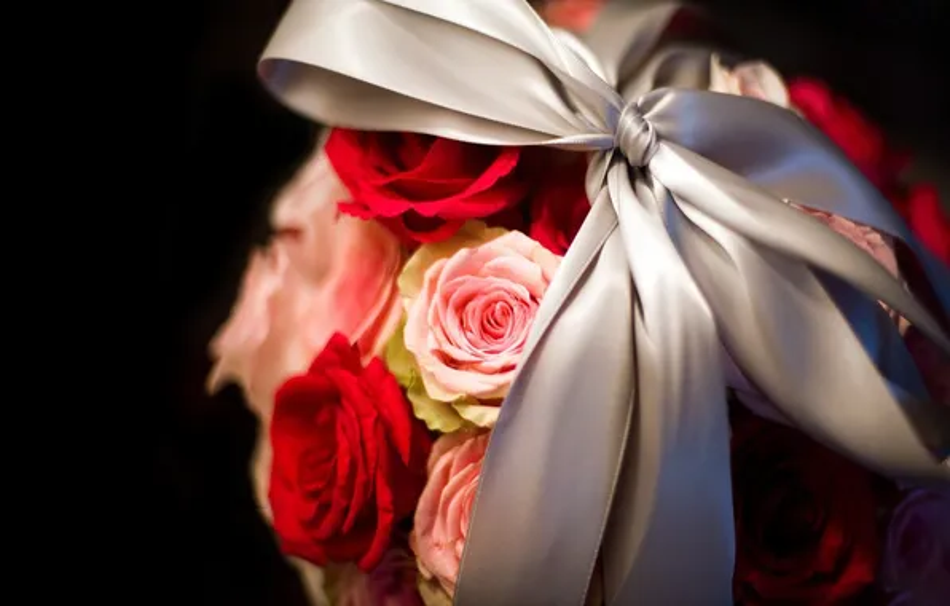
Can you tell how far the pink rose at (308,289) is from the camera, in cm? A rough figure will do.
Depth: 43 centimetres.

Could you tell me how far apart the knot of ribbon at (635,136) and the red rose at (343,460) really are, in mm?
About 117 millimetres apart.

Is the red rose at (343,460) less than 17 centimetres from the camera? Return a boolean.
false

